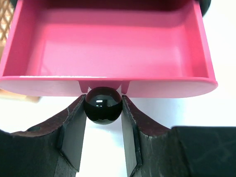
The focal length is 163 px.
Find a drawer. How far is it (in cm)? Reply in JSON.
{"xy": [106, 43], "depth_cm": 17.2}
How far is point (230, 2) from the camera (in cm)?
36.4
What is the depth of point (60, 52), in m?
0.17
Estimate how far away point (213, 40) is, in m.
0.32
